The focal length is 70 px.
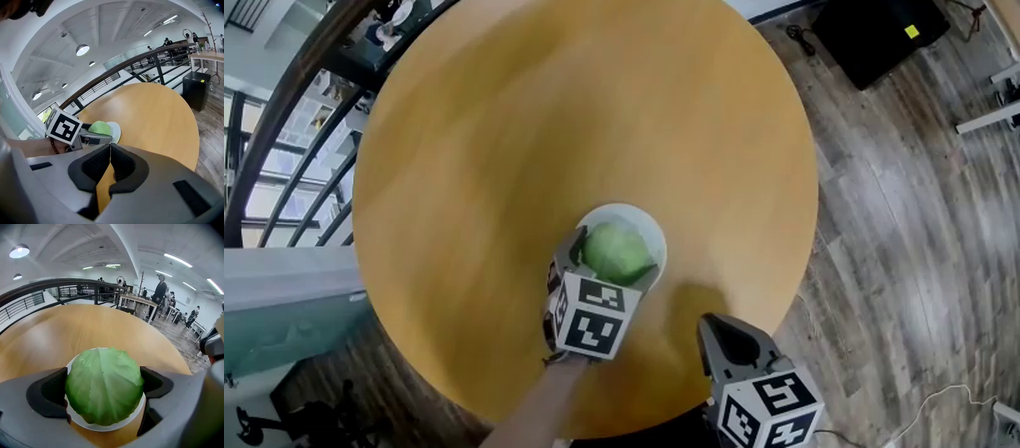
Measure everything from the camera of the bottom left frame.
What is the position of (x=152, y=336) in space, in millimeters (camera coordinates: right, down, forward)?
(162, 1, 246)

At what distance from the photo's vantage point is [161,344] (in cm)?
21.8

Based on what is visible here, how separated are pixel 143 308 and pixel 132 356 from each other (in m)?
4.845

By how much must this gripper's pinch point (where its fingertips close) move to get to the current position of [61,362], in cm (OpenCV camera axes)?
(-10.4, 0.5, 0.2)

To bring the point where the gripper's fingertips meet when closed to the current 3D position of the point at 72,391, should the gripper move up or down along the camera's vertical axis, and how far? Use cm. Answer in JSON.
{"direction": "down", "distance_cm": 2.5}

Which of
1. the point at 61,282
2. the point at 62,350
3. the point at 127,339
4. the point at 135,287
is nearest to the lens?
the point at 62,350

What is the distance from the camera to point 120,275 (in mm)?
4472

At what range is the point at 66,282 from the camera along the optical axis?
0.479 metres

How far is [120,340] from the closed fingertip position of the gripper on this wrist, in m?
0.101

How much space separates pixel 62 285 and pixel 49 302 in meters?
4.600

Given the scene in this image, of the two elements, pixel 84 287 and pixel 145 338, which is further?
pixel 84 287

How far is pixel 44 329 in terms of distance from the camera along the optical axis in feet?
0.592

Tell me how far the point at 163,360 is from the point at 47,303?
18.466 feet

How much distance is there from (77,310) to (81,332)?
0.774 feet

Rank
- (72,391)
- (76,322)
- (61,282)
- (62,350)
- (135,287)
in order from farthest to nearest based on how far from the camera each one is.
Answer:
(135,287) → (61,282) → (76,322) → (62,350) → (72,391)

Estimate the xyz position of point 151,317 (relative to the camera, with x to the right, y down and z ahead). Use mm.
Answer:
(1113, -514, 1694)

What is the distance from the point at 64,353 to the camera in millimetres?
131

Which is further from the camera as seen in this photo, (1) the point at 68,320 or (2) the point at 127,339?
(1) the point at 68,320

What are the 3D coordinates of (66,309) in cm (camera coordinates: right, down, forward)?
(-29.9, -17.8, 35.9)

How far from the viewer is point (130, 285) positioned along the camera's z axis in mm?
4927

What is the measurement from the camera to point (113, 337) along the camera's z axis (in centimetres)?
20.5

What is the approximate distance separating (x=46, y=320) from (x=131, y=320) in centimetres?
42.9

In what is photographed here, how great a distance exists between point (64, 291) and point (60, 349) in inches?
272.79

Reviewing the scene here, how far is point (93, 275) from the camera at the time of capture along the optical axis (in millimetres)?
4721

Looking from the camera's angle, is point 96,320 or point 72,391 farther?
point 96,320

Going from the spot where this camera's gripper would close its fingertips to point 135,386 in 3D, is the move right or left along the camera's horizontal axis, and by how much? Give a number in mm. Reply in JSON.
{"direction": "right", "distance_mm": 39}

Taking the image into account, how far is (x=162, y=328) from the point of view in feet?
7.896
